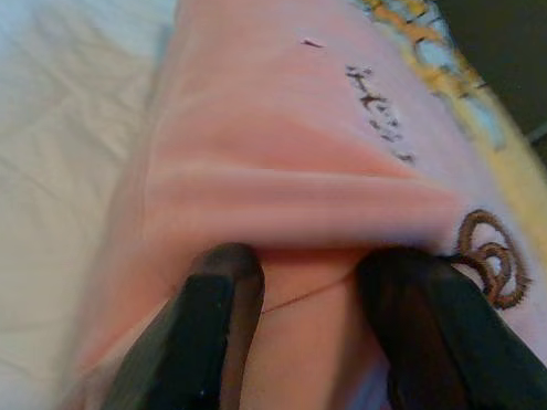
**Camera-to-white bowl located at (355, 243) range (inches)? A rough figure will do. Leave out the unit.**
not in the image

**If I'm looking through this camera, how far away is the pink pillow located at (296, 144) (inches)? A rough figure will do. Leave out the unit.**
5

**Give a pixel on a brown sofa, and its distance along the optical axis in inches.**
no brown sofa visible

